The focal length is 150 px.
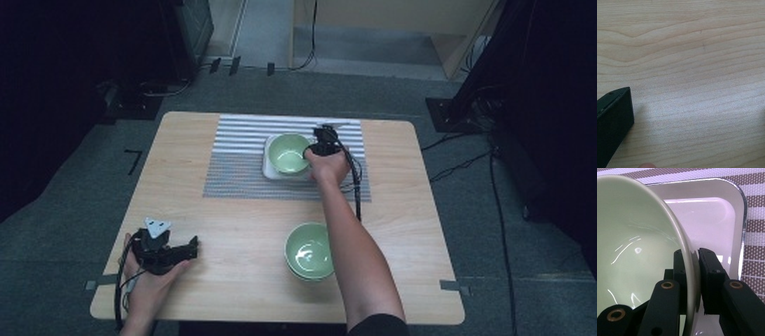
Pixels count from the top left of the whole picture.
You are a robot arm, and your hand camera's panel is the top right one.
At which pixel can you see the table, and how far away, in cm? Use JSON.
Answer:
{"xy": [692, 52], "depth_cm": 12.5}

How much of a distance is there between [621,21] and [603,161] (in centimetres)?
12.4

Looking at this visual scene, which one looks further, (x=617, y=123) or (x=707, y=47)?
(x=707, y=47)

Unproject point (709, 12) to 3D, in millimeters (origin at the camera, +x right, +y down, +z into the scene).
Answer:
(28, -69, 145)

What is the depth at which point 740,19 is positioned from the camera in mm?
140

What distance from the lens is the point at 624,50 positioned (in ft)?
0.427

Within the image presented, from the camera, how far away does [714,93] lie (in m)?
0.109

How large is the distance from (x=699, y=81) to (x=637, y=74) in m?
0.048

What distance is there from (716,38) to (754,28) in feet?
0.125

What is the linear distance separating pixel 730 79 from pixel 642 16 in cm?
10.2

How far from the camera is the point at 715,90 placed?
110mm

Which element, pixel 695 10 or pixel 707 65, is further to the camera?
pixel 695 10

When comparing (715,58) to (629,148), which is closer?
(629,148)

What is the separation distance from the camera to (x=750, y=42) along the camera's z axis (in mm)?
127

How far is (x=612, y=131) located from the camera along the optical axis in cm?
7.1

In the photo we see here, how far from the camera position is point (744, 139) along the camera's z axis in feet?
0.308

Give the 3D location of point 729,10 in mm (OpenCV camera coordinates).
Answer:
(48, -73, 146)

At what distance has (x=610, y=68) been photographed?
0.124m
